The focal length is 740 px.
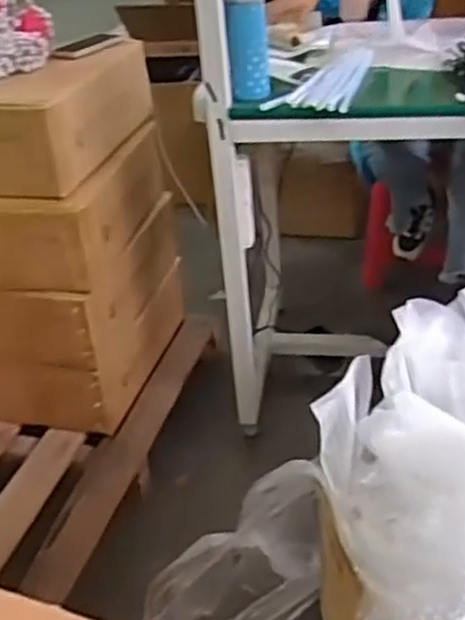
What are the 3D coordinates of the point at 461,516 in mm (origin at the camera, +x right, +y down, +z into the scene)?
(224, 201, 723)

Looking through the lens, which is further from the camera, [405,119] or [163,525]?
[163,525]

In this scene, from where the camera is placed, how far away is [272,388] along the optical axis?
6.096ft

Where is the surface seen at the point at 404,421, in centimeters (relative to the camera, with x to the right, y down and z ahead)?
(18.1, 11.7, 77.2)

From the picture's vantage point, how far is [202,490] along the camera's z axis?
1.631 meters

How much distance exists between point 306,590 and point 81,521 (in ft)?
1.595

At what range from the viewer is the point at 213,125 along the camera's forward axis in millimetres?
1322

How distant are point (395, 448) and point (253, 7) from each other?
2.682 ft

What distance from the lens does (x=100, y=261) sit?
1.438 meters

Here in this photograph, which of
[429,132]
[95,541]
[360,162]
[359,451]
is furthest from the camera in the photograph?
[360,162]

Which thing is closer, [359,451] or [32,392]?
[359,451]

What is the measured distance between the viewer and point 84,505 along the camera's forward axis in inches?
57.12

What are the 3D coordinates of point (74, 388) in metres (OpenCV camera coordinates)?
(-0.366, 0.181, 1.750)

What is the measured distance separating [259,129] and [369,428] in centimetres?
63.5

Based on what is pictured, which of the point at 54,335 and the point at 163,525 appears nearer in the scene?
the point at 163,525

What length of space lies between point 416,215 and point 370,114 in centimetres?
80.0

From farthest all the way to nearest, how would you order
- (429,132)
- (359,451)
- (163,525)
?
1. (163,525)
2. (429,132)
3. (359,451)

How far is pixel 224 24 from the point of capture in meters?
1.250

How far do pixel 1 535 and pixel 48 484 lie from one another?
131mm

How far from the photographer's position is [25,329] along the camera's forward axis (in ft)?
5.580

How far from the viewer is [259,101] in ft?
4.290

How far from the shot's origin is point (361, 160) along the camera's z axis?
6.169 feet

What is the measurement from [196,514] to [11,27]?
1057 millimetres
